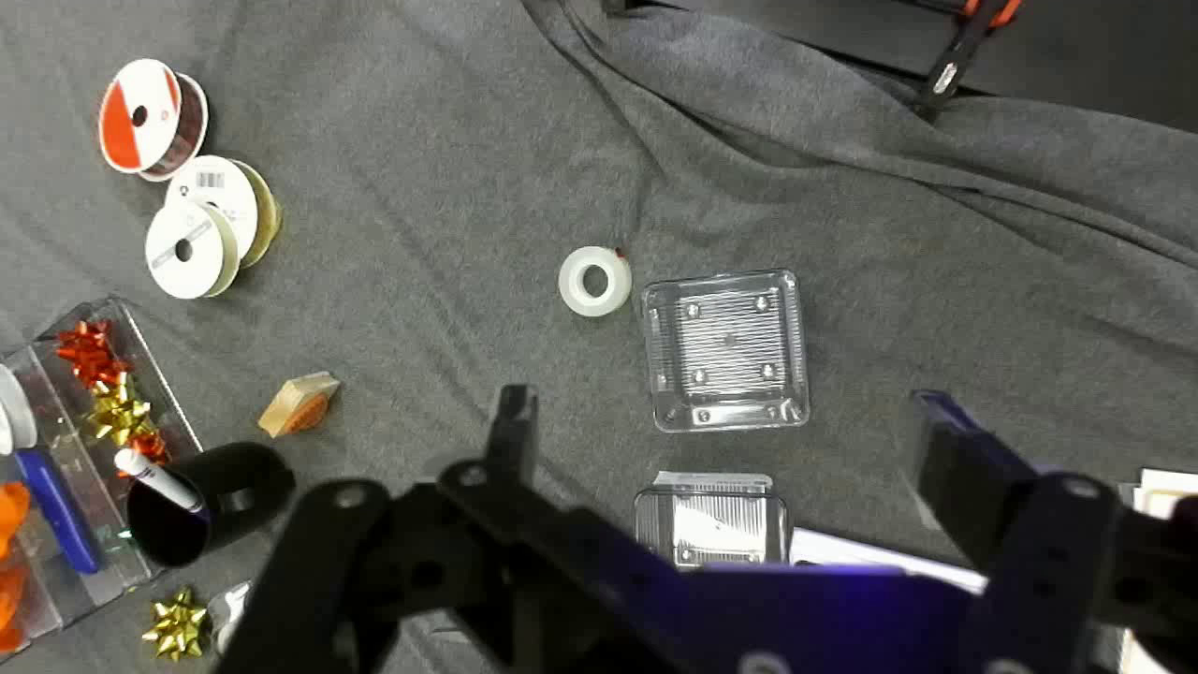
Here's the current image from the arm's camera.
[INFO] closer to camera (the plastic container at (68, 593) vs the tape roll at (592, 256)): The tape roll
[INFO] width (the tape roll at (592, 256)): 5.6 cm
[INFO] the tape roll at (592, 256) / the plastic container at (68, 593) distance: 57.7 cm
